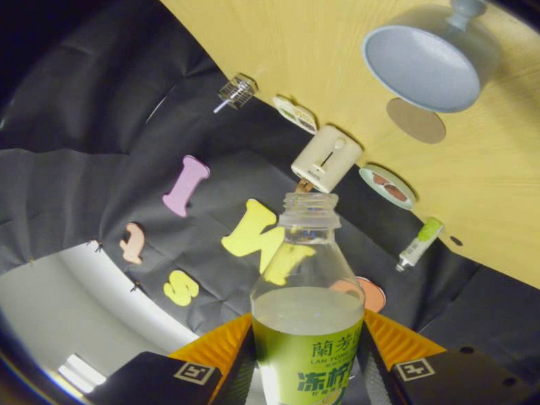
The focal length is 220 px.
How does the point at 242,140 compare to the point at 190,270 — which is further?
the point at 190,270

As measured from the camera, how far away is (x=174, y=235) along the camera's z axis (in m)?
1.025

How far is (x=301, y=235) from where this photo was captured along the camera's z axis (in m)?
0.092

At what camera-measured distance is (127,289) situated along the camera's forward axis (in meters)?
1.259

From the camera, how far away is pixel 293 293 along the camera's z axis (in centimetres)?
8.1

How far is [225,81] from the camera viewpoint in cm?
84.1

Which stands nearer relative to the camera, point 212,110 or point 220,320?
point 212,110

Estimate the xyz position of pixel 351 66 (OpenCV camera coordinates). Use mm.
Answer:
(102, -228, 244)

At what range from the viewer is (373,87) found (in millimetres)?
262

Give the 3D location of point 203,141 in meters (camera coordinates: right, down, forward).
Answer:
(-0.299, -0.303, 0.907)

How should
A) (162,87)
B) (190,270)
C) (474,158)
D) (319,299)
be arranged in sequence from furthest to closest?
(190,270) > (162,87) > (474,158) > (319,299)

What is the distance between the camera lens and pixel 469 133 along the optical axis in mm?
184

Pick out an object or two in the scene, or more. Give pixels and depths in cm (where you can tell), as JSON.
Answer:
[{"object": "round brown coaster", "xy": [415, 121], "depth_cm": 26.5}, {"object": "clear plastic bottle", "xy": [307, 311]}, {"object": "green-capped tube", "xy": [419, 243], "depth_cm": 51.9}, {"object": "pale blue cup", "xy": [423, 67]}, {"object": "small dish", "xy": [388, 186]}, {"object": "wooden table", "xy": [523, 194]}]

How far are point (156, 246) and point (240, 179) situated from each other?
64.2 cm

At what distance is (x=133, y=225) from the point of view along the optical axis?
3.574ft

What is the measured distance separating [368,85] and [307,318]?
0.346 metres

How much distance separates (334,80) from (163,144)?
900 mm

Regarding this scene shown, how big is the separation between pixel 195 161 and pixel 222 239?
0.408 metres
